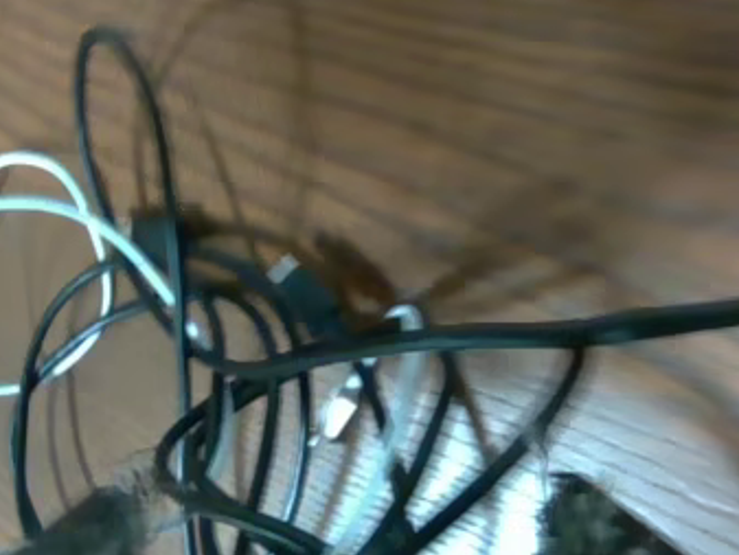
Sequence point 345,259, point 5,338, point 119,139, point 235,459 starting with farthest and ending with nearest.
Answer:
point 5,338, point 119,139, point 235,459, point 345,259

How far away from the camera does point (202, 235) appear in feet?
0.84

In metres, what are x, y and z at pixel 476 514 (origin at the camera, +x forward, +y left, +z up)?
(0.210, -0.031, -0.069)

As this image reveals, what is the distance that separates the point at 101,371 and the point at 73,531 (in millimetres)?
222

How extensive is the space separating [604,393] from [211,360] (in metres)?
0.13

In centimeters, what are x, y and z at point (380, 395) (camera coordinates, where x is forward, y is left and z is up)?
(22.4, -0.3, -3.7)

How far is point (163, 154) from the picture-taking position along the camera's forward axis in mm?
264

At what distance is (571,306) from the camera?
0.20 metres

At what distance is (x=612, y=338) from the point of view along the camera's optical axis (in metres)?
0.19

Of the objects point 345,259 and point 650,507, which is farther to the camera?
point 345,259

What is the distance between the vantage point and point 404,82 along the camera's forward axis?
0.22 m

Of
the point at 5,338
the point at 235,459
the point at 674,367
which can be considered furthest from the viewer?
the point at 5,338

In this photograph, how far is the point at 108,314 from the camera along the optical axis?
27.8cm

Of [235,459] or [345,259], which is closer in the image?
[345,259]

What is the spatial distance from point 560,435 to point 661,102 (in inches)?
3.57

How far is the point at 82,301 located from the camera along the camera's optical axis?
29.0 cm

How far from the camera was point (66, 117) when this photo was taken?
291 mm

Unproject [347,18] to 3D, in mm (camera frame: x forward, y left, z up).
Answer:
(227, 7, 82)

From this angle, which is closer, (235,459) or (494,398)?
(494,398)

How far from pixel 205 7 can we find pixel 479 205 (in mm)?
128

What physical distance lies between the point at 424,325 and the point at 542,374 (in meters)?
0.04

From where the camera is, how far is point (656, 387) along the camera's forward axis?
186 millimetres

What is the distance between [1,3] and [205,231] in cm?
16.1
